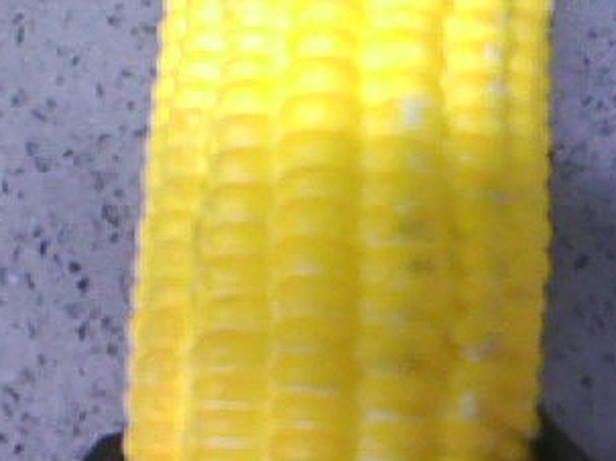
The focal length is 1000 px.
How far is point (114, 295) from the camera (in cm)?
14.2
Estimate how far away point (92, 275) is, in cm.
14.3
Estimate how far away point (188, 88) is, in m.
0.101
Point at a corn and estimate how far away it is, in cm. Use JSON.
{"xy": [342, 262], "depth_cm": 9.1}
